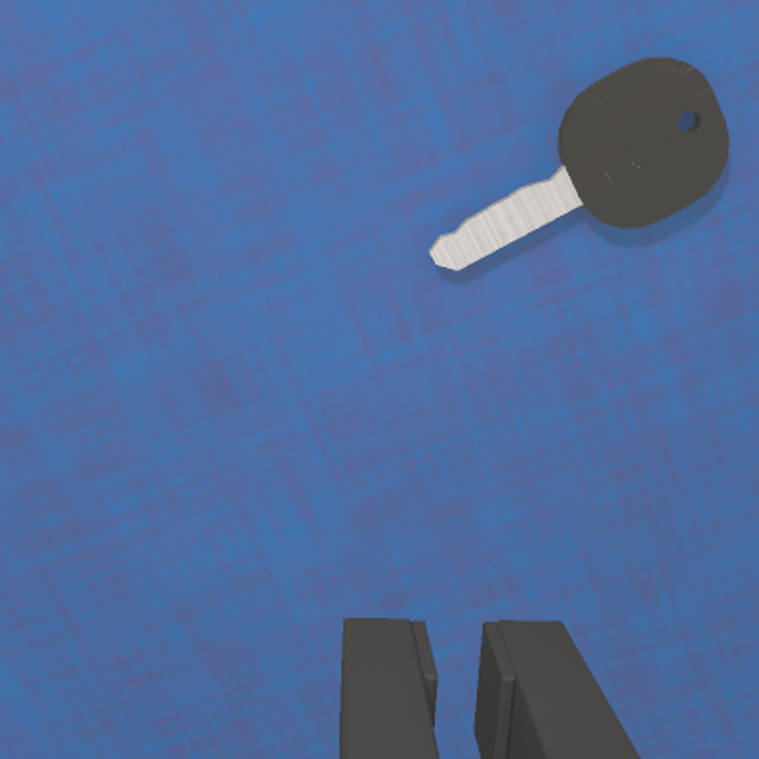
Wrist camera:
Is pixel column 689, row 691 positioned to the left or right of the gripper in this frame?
Right, that's it.

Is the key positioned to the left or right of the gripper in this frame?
Right, that's it.

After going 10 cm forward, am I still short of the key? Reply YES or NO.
NO.

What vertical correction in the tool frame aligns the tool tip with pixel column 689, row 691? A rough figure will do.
A correction of 4 cm down.

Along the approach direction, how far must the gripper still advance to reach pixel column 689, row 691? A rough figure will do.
Around 6 cm to go.

